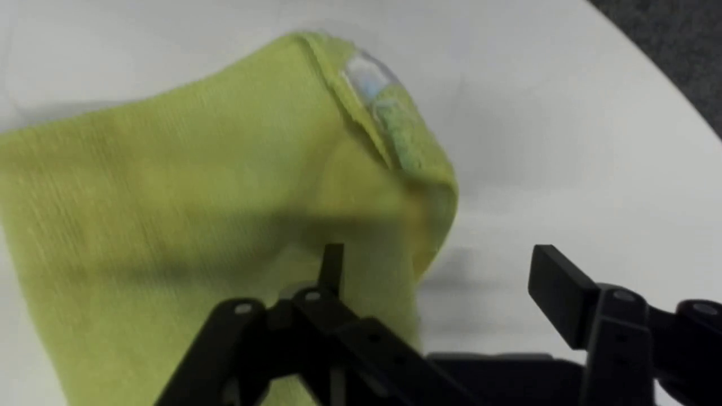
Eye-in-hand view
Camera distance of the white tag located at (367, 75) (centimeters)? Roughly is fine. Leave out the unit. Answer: 18
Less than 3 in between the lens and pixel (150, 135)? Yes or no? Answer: no
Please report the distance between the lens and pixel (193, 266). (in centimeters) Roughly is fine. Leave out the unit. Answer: 17
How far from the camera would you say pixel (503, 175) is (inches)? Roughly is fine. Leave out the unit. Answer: 8
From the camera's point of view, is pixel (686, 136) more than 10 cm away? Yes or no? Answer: yes
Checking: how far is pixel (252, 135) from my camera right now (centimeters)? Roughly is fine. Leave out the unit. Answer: 17
